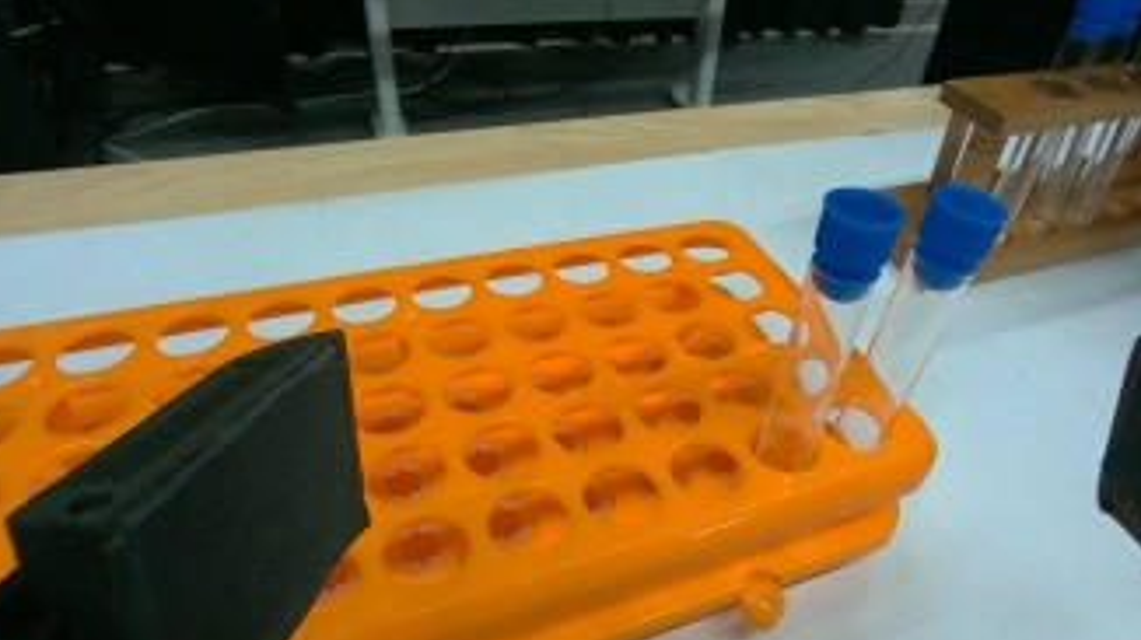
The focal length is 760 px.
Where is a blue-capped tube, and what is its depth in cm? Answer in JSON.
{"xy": [862, 222], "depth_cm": 14.8}
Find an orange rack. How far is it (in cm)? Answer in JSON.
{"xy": [582, 515], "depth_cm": 17.2}
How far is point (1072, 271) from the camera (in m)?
0.367
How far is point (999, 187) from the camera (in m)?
0.343
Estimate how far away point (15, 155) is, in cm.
118.4
